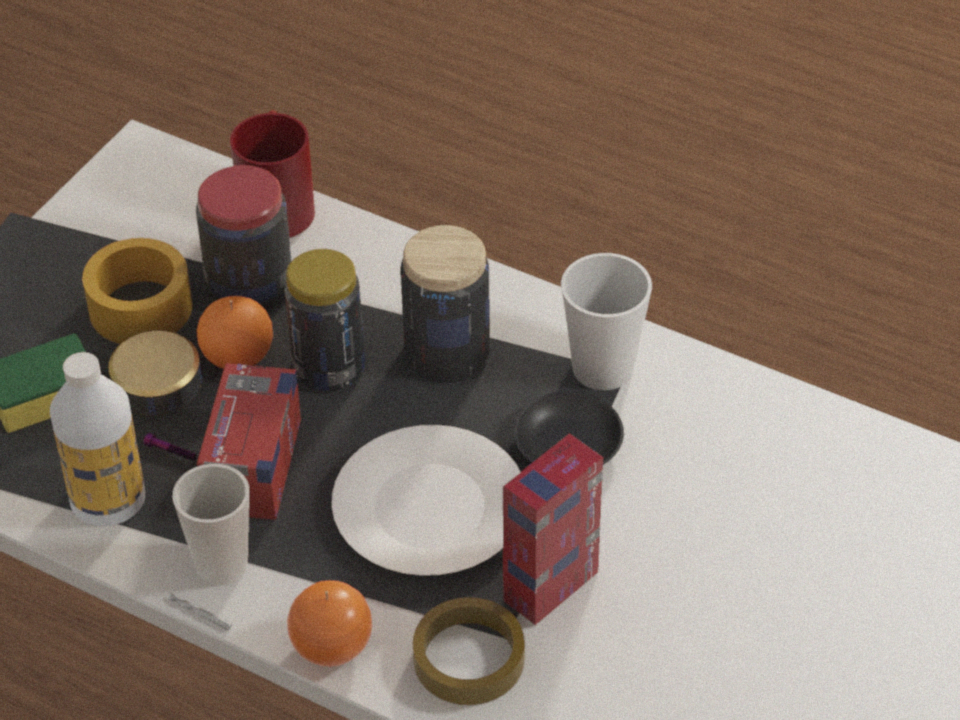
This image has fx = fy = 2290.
**Along the viewing direction, how far away is the bowl near [565, 419]?**
214 centimeters

**How far is the jar near [445, 302] from me, looking through this camera?**
210 centimeters

**If I'm looking through this camera, how far away is the box near [551, 528]?**
191 centimeters

**I need the actual distance from the box near [551, 528] to the jar near [445, 302], not the on-screen one.**
29 centimeters

**Which object lies further away from the lens, the spot at pixel [266, 501] or the spot at pixel [10, 186]?**
the spot at pixel [10, 186]

**What's the distance from my viewpoint to the spot at pixel [515, 543]?**
193 centimeters

**How far from the camera would you say the spot at pixel [698, 558] is?**
203 centimeters

